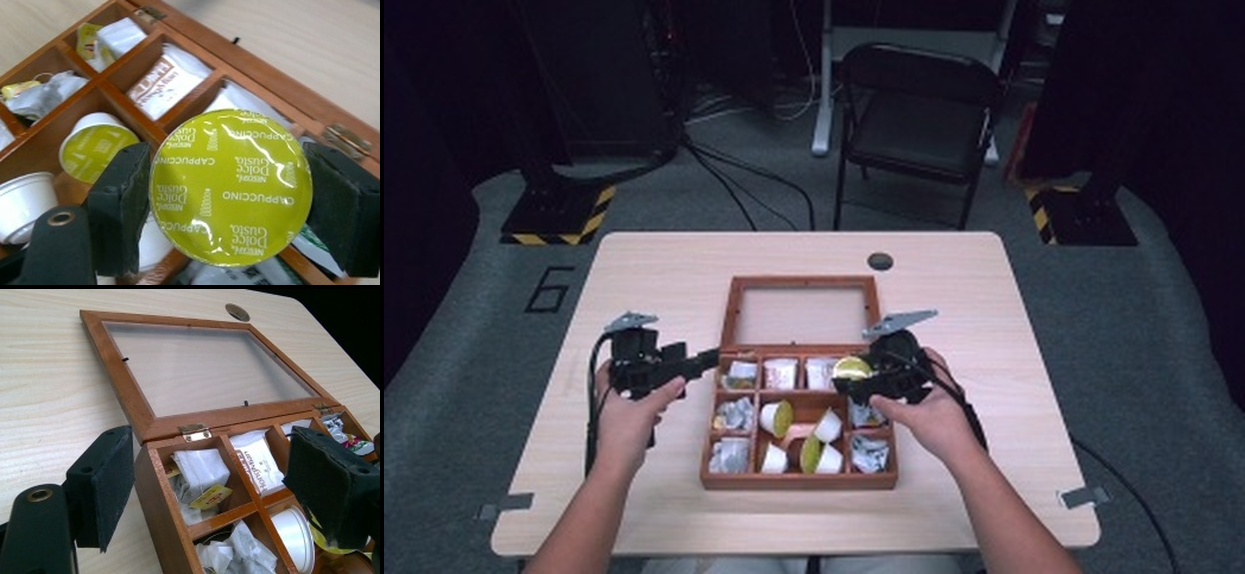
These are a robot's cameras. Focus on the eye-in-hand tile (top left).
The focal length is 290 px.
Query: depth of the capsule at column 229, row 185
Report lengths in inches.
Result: 3.2 in
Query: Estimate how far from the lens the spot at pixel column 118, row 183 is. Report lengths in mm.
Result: 72 mm
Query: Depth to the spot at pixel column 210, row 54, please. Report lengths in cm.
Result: 20.1 cm
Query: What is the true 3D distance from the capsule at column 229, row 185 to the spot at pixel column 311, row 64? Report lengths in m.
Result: 0.205 m
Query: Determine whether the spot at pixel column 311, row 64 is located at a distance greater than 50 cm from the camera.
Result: no
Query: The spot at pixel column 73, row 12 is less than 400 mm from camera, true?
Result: yes
